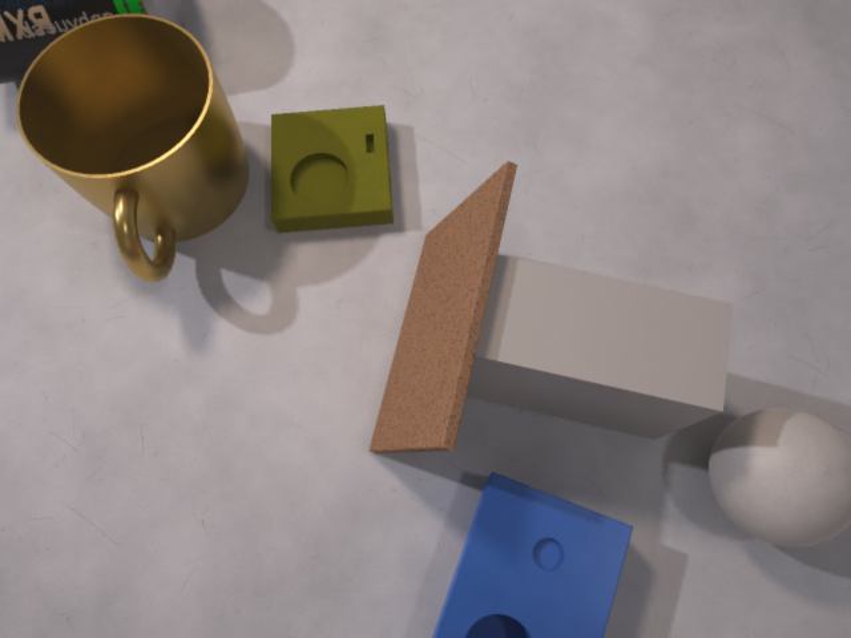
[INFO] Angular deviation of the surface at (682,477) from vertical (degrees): 90 degrees
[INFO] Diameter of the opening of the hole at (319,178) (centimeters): 3 centimetres
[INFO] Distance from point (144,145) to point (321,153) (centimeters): 11 centimetres
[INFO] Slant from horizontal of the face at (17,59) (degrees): 89 degrees
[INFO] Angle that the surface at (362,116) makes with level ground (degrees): 0 degrees
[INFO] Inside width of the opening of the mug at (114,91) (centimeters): 9 centimetres
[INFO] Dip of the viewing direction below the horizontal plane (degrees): 72 degrees
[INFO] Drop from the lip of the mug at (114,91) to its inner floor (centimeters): 7 centimetres
